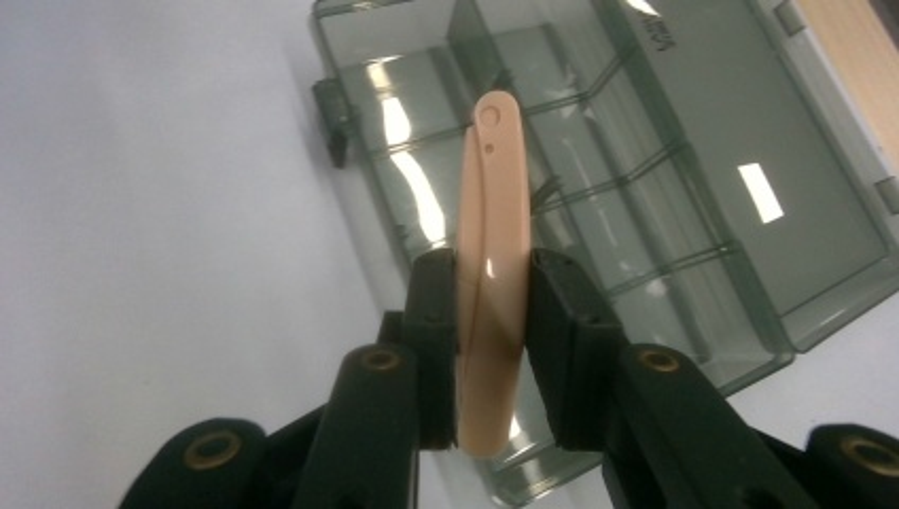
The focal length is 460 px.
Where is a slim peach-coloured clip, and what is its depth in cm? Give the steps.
Pixel: (495, 204)
Edge pixels: (456, 274), (526, 274)
Span in pixels = 526 - 456 = 70 px
True span ~ 1.3 cm
Depth = focal length * true span / span in pixels = 460 * 1.3 / 70 = 8.5 cm
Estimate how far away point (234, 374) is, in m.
0.176
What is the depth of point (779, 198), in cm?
24.1
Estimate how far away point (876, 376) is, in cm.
23.3
